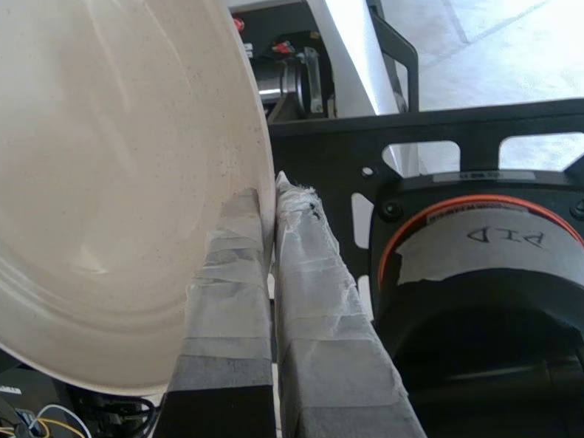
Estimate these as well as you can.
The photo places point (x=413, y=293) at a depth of 19.3 centimeters.
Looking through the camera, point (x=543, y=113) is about 23.1 centimeters away.
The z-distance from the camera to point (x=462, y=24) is 99.3 centimeters.
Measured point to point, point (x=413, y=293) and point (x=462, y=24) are 94.4 centimeters apart.
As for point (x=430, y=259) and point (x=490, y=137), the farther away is point (x=490, y=137).
